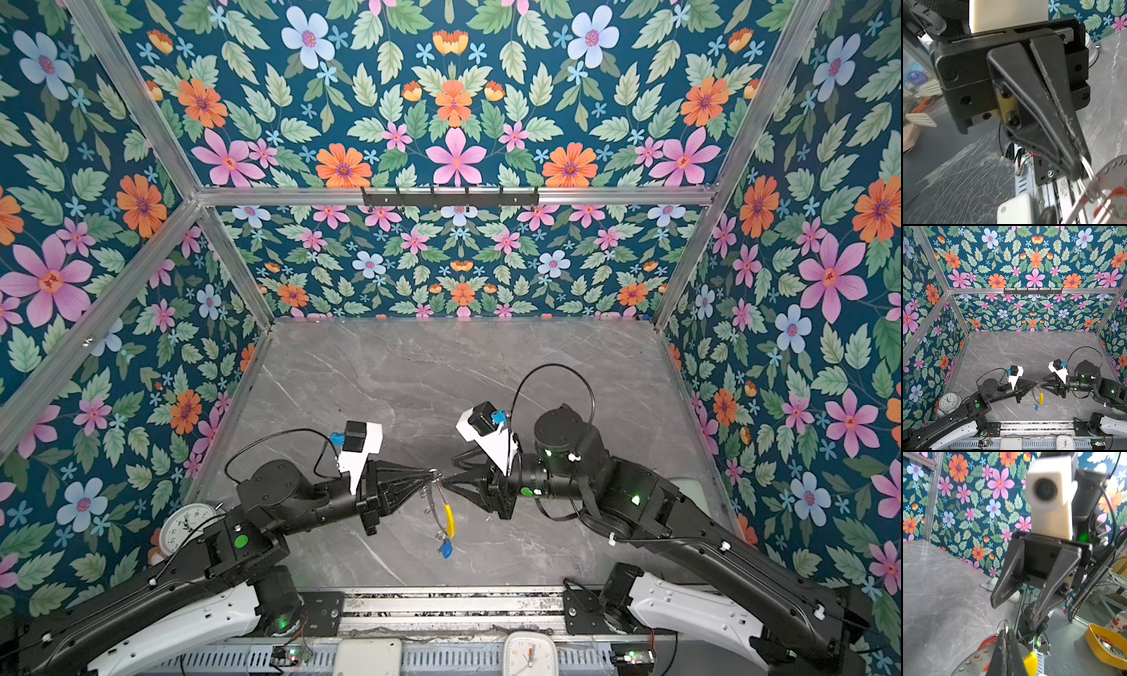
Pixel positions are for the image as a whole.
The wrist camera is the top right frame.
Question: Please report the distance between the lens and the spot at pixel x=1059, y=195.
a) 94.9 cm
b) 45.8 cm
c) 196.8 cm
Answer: b

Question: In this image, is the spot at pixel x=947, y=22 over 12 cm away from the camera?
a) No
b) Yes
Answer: b

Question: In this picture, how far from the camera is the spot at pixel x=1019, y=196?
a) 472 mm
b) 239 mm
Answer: a

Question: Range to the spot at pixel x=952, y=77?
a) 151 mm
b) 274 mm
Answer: a

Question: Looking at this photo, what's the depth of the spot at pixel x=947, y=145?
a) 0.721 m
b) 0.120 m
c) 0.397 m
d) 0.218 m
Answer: a

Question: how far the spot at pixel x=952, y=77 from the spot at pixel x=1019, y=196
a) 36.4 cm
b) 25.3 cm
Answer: a

